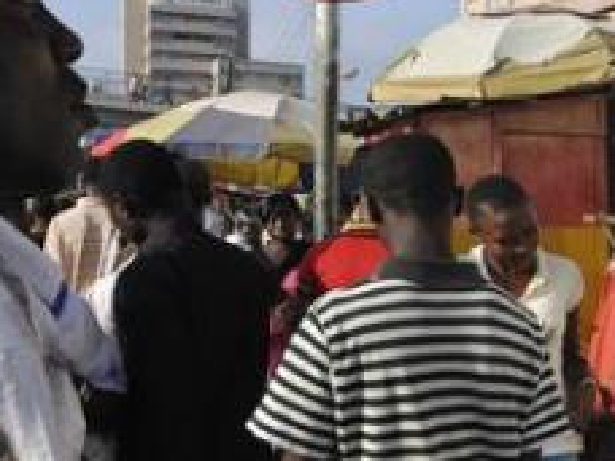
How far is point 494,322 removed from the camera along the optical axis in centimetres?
225

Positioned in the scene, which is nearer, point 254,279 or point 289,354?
point 289,354

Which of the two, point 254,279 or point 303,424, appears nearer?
point 303,424

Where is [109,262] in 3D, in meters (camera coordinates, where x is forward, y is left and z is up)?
(4.96, 0.89, -0.15)

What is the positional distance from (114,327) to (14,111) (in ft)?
6.61

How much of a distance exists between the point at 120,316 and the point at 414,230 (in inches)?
41.2

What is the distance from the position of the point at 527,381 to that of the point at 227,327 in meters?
1.09

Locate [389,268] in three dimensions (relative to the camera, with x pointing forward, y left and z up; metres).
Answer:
(2.26, -0.19, -0.08)

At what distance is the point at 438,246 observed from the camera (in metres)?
2.29

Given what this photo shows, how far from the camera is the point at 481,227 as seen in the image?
3.48 meters

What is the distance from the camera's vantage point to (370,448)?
2.18 meters

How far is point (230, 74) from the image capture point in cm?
1794

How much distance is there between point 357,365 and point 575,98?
16.2 ft

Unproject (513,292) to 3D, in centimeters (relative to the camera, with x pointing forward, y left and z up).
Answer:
(351, -73, -22)

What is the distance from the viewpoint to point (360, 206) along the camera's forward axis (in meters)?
4.20

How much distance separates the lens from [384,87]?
7.06 metres

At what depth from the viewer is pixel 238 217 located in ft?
40.5

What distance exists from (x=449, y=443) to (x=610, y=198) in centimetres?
471

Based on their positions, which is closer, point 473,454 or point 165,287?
point 473,454

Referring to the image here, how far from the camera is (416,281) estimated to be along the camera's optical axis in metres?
2.22

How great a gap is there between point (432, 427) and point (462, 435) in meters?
0.08
